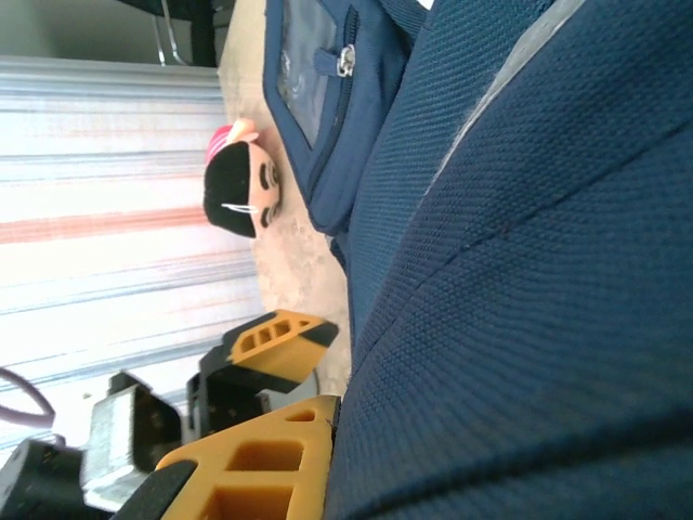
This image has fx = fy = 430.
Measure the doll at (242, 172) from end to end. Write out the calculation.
Physical size ≈ 15.0 cm
Edges: (242, 119), (242, 235)
Apparent size = 235 - 119 = 116 px
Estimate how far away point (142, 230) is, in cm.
70.4
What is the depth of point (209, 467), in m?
0.061
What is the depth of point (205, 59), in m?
2.569
